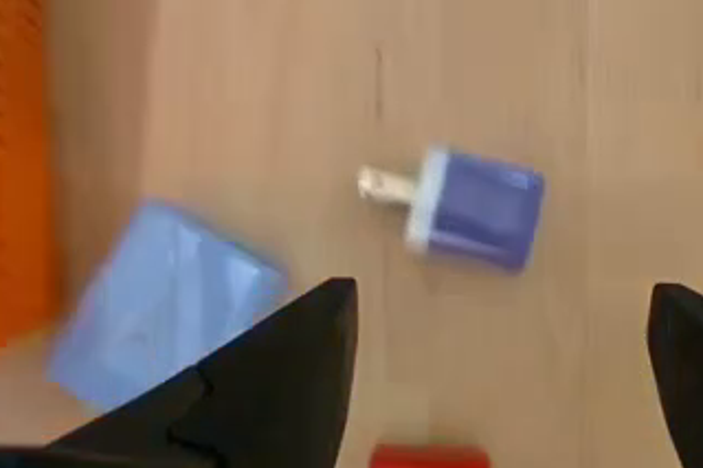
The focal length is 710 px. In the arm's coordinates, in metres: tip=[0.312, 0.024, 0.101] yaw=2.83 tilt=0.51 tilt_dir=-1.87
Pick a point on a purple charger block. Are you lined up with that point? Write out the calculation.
Purple charger block: pixel (473, 209)
Going straight down, the gripper lands at: (471, 309)
Gap right in the image ≈ 0.000 m
Gap up in the image ≈ 0.027 m
Image right, in the arm's axes = (cos(yaw), sin(yaw)) = (cos(2.83), sin(2.83)) = (-0.952, 0.307)
Image up, in the arm's axes = (-sin(yaw), cos(yaw)) = (-0.307, -0.952)
Move = gap right * image right + gap up * image up = 0.000 * (-0.952, 0.307) + 0.027 * (-0.307, -0.952) = (-0.008, -0.026) m
Target = tip + move = (0.312, 0.024) + (-0.008, -0.026) = (0.304, -0.002) m
Distance to move = sqrt((-0.008)^2 + (-0.026)^2) = 0.027 m
Lined up (within 0.02 m)? 0.027 >= 0.02, so no
